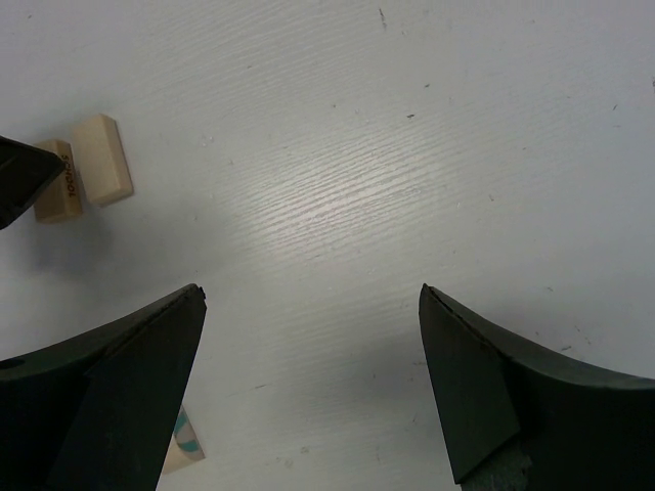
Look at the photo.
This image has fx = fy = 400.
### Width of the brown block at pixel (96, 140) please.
1.3 in

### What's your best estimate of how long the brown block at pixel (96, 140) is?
2.5 in

